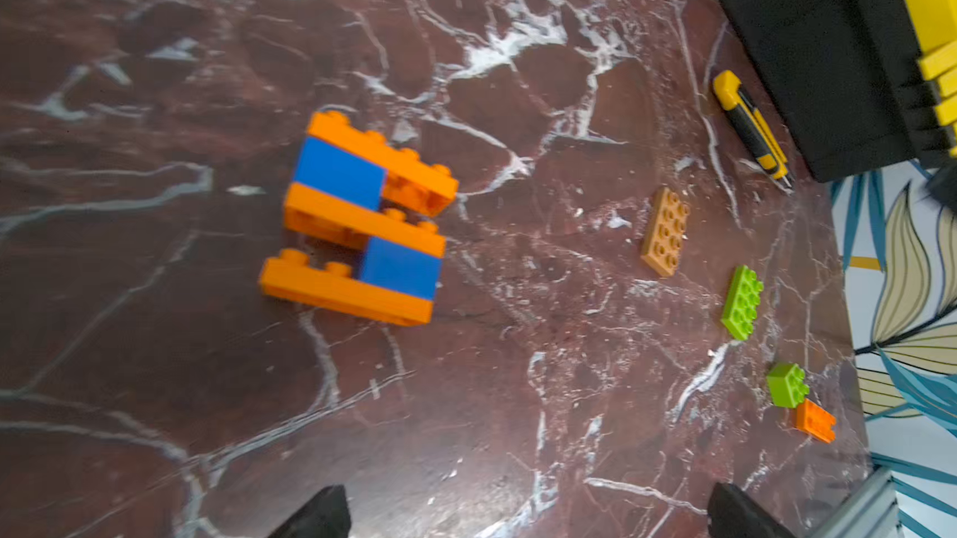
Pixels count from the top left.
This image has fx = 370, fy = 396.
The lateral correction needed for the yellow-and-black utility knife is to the right.
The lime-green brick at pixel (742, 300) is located 0.331 m from the end effector's fingertips.
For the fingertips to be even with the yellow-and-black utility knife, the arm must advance 0.363 m.
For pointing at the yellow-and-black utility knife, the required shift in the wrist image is up.
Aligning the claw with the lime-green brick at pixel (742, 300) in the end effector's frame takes 0.204 m right and 0.080 m down.
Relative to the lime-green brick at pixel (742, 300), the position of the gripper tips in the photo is lower.
